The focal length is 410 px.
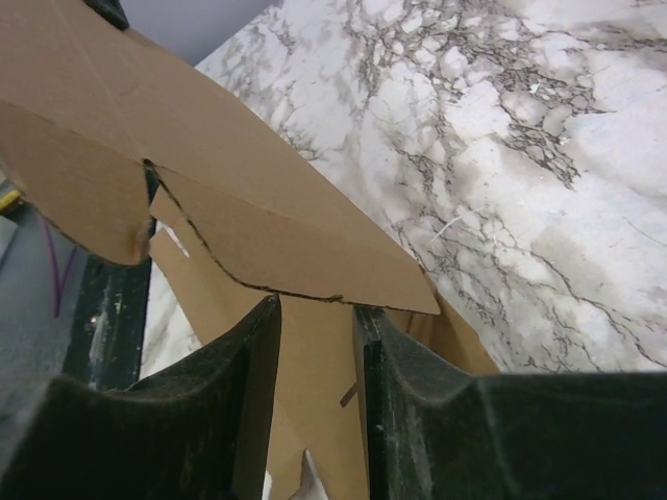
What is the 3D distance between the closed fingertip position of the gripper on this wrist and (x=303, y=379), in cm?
13.7

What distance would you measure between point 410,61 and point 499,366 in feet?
0.943

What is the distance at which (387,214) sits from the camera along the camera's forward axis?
0.306 metres

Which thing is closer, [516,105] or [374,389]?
[374,389]

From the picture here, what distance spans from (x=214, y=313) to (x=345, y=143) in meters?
0.189

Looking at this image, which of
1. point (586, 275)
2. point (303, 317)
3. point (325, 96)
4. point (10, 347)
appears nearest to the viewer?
point (586, 275)

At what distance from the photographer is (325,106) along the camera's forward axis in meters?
0.418

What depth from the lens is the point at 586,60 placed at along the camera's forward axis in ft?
0.904

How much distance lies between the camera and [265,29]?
596mm

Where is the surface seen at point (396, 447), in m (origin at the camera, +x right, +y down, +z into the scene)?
(0.010, 0.031, 0.065)

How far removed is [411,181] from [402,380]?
251 millimetres

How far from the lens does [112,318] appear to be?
0.443 meters

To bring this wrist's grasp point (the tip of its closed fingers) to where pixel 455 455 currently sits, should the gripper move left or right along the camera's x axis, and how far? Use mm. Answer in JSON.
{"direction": "right", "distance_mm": 20}

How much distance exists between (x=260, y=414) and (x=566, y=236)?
0.654 feet

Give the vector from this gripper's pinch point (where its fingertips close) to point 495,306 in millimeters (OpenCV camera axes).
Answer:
(97, 13, 82)

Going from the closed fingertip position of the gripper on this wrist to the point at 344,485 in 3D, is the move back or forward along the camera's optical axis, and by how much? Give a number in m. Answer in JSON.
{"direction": "forward", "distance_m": 0.077}

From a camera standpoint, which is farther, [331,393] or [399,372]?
[331,393]

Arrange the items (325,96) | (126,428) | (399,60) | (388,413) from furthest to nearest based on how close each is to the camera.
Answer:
(325,96) > (399,60) > (388,413) > (126,428)

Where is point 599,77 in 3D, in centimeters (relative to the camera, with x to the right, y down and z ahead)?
(17.2, -11.4, 26.4)

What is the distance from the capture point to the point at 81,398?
3.7 centimetres

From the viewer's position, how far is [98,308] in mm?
466

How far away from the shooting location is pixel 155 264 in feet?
1.467

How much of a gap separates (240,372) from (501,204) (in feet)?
0.726

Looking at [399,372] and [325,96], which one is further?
[325,96]

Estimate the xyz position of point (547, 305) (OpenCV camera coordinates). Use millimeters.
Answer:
(113, 29, 217)

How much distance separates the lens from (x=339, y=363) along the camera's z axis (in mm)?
260

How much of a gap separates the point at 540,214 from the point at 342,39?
332 millimetres
